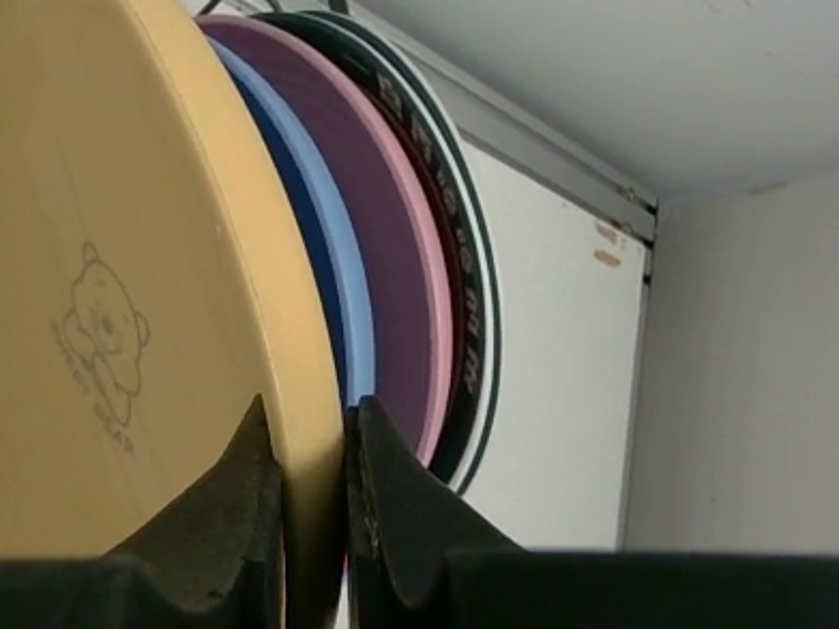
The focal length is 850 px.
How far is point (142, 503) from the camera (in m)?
0.190
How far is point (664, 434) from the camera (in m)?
0.643
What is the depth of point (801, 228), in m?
0.624
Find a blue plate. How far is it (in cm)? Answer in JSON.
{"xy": [320, 211], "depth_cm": 21.3}
